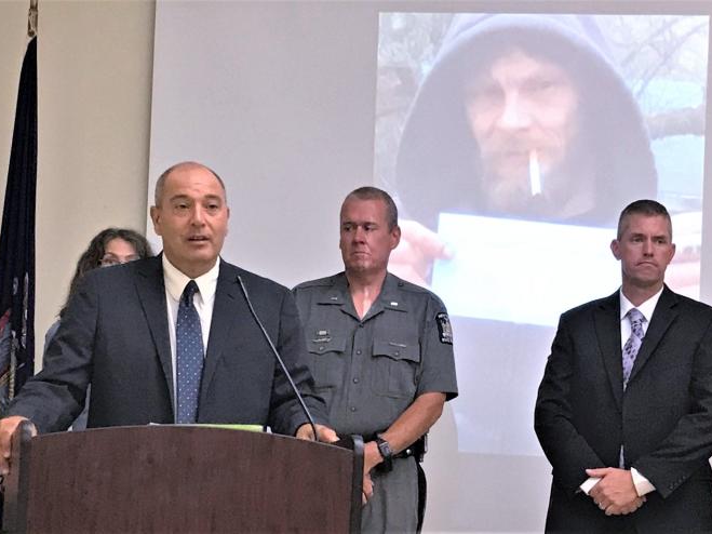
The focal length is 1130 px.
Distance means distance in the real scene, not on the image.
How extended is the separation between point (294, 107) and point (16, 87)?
134 centimetres

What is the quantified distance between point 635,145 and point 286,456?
3.14 meters

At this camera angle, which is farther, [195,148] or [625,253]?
[195,148]

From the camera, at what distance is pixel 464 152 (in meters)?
4.78

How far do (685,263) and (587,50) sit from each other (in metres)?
0.99

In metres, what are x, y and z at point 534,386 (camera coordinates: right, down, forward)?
(0.74, 0.49, 4.66)

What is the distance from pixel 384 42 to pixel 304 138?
1.77 ft

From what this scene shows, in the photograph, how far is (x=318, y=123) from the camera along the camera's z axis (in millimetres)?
4890

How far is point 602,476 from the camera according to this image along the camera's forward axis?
11.7ft

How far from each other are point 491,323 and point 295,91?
132 cm

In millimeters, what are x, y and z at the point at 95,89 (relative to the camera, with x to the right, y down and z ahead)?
(-1183, -808, 5128)

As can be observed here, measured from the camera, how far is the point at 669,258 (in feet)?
12.5

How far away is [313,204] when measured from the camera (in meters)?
4.88

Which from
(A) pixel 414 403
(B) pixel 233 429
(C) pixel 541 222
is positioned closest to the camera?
(B) pixel 233 429

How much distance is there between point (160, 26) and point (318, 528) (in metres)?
3.49

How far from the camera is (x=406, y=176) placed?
4.79 m

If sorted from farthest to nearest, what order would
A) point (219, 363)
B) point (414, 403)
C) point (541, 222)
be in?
point (541, 222), point (414, 403), point (219, 363)

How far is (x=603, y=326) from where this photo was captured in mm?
3813

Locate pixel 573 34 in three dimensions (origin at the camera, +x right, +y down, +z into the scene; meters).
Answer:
(0.92, -0.99, 4.79)

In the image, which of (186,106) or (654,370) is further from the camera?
(186,106)

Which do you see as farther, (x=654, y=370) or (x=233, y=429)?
(x=654, y=370)

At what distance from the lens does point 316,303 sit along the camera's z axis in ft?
12.5

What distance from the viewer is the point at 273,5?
494 centimetres
